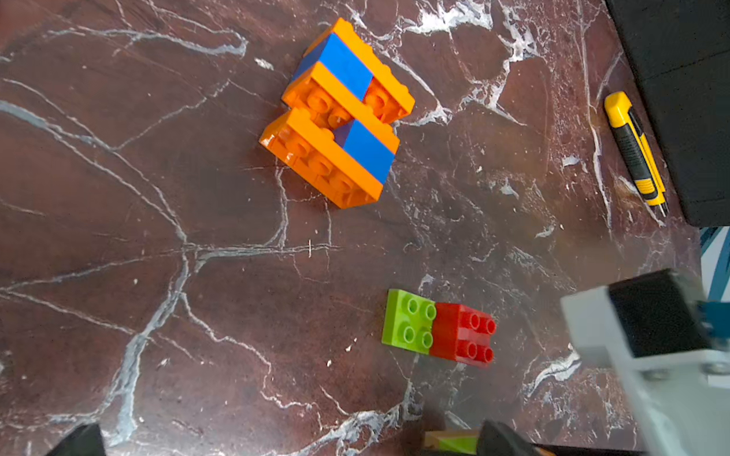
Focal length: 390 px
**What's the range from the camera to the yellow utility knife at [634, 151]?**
19.5 in.

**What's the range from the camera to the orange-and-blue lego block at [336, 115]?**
8.3 in.

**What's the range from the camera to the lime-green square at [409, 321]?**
9.8 in.

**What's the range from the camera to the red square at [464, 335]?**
9.9 in.

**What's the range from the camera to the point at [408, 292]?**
9.9 in.

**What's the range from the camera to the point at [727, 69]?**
19.6 in.

